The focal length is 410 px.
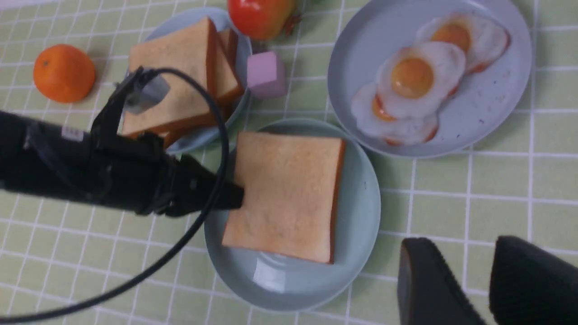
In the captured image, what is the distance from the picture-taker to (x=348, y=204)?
40.1cm

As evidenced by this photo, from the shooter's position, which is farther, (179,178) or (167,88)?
(167,88)

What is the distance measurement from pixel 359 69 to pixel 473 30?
0.114 m

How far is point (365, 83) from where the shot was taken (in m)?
0.428

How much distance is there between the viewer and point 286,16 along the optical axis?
44.6 centimetres

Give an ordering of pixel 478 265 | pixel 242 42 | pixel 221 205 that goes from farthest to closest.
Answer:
pixel 242 42
pixel 221 205
pixel 478 265

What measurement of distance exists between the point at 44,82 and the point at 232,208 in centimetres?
33.0

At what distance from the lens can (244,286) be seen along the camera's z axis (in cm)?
40.9

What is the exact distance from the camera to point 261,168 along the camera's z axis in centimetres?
41.4

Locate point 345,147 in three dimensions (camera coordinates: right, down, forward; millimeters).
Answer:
(46, -21, 394)

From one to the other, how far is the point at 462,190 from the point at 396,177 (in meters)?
0.059

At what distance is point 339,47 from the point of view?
0.439 meters

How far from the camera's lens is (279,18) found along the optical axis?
440 mm

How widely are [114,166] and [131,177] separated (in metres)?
0.016

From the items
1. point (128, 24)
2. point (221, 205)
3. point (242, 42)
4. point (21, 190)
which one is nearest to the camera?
point (21, 190)

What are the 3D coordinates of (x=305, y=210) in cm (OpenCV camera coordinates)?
(0.7, 3.9, 39.0)

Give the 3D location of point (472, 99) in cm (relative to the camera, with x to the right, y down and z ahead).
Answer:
(16.3, -6.6, 38.5)

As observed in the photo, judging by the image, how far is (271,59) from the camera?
0.438 metres

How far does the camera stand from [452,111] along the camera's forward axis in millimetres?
388

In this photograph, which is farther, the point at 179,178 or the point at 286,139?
the point at 286,139

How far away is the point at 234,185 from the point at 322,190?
0.091 metres

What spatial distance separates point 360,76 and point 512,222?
20.2 cm

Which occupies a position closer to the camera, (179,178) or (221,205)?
(179,178)
